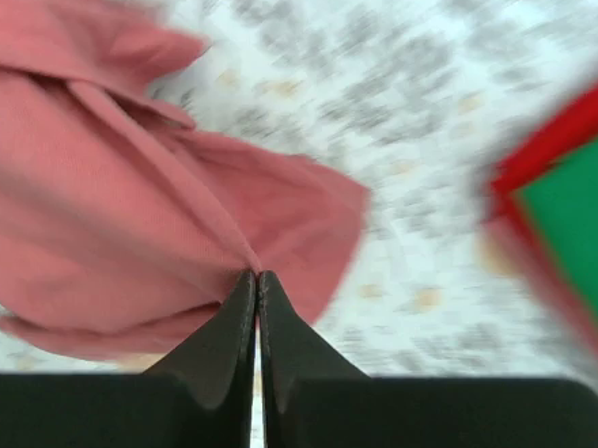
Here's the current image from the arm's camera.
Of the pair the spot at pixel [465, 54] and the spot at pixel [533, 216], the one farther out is the spot at pixel [465, 54].
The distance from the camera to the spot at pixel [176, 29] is 356 millimetres.
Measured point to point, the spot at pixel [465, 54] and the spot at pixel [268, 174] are 173 millimetres apart.
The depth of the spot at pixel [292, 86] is 369 millimetres.
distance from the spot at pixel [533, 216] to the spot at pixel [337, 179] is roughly 123 millimetres
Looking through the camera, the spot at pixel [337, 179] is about 367 millimetres away.
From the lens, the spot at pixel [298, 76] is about 369 millimetres away.
